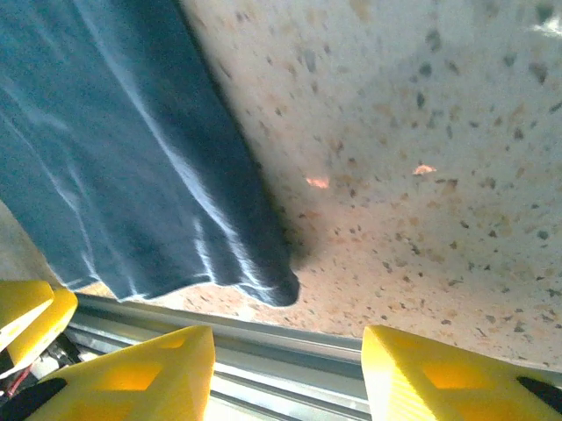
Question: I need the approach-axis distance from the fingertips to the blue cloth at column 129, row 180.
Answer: approximately 6.7 cm

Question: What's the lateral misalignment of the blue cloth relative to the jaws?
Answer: left 6.6 cm

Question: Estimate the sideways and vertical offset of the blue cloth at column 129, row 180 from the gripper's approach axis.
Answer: left 6.6 cm, up 2.1 cm

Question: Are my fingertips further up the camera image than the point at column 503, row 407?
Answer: yes

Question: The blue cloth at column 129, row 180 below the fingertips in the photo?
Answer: no

